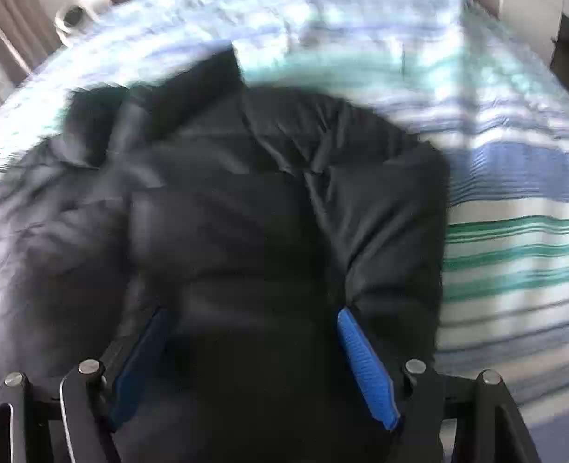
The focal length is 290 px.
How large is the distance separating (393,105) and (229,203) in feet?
0.57

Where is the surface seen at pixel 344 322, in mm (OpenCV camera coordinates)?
(24, 35, 106)

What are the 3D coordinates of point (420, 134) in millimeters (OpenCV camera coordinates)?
(108, -74, 199)

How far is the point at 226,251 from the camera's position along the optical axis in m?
0.13

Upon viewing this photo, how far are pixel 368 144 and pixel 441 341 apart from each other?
117 mm

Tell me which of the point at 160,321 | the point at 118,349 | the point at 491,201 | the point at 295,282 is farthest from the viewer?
the point at 491,201

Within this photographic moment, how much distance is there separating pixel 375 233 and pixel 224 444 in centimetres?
10.8

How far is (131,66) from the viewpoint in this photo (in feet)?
1.27

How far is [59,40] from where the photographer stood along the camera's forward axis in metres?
1.34

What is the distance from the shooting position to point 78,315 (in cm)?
11.0

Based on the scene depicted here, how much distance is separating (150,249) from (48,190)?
0.17 metres

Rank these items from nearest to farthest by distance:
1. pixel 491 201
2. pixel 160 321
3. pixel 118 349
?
pixel 118 349 → pixel 160 321 → pixel 491 201

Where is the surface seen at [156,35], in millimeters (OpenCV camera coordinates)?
(-262, -427, 472)

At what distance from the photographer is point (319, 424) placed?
90 mm

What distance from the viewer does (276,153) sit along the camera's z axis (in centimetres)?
16.5

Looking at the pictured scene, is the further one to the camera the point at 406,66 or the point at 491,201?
the point at 406,66

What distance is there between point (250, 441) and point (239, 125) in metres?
0.18

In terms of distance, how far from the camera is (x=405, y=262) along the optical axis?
0.12 m

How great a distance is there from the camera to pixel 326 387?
9.9cm

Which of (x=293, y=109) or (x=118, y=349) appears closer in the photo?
(x=118, y=349)

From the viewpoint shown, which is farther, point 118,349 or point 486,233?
point 486,233

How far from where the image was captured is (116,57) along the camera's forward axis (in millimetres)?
444

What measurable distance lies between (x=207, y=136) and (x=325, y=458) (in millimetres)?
194
